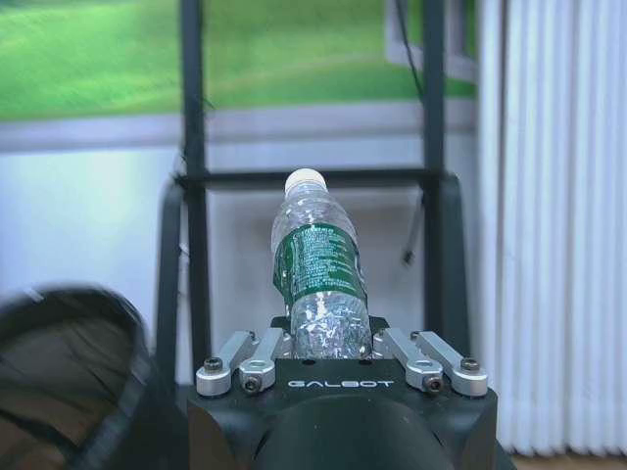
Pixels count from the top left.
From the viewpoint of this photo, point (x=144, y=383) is 32.2 centimeters away.
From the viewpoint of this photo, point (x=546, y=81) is 73.6 centimeters away.
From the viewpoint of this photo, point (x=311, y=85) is 93.3 centimeters away.
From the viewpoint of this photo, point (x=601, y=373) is 74.9 centimeters away.
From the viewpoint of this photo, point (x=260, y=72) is 94.5 centimeters away.
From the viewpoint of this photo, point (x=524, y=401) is 76.2 centimeters away.
